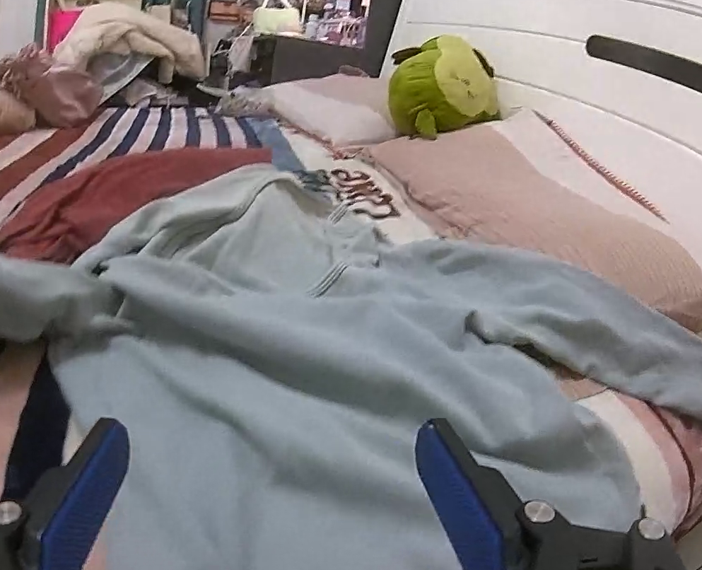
Say the depth of the dark red garment @ (107, 198). No need to be exact. Use a full sentence. The dark red garment @ (107, 198) appears at a camera distance of 38 cm.
Work out how much farther the spot at (519, 103) lies from the camera than the green plush toy @ (442, 88) does. No need to be exact. Use a full sentence. The additional distance from the camera to the spot at (519, 103), beyond the green plush toy @ (442, 88), is 15 cm.
For this image, is the spot at (624, 335) less than 10 cm away from the camera? Nope.
Now find how far the spot at (624, 335) is from the green plush toy @ (442, 88). No need to be exact. Use a full sentence. The vector from the green plush toy @ (442, 88) to the spot at (624, 335) has a length of 62 cm.
Looking at this photo, what's the depth of the spot at (630, 433)? No need to be exact. Use a full sentence. The estimated depth of the spot at (630, 433) from the camera is 29 cm.
Give me the depth of the spot at (507, 191). No need to be exact. Use a full sentence. The spot at (507, 191) sits 58 cm from the camera.
I want to know how far the spot at (305, 172) is from the camera. No need to be exact. Use a full sentence. The spot at (305, 172) sits 74 cm from the camera.
Could you estimate how far the spot at (108, 237) is from the camera? No need to be exact. Use a full sentence. The spot at (108, 237) lies at roughly 32 cm from the camera.
